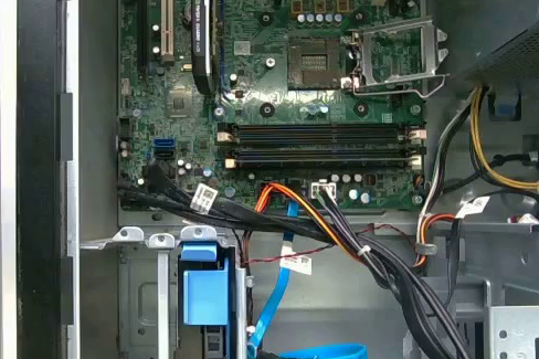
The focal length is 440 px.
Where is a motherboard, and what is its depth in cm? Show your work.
Position in the image: (262, 77)
Edges: (120, 75), (424, 75)
Apparent size = 424 - 120 = 304 px
Real size ≈ 23.7 cm
Distance = focal length · real size / apparent size = 440 · 23.7 / 304 = 34.3 cm
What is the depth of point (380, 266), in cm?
29.0
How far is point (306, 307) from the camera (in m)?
0.367
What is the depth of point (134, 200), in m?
0.344
